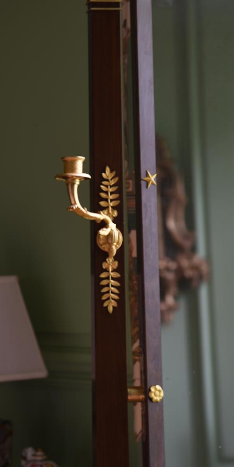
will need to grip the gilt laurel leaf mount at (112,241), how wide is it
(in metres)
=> About 0.043 metres.
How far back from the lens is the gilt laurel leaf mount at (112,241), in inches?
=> About 63.7 inches.
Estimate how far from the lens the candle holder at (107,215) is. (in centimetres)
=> About 163.5 centimetres.
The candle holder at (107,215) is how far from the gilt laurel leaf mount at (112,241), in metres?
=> About 0.048 metres.
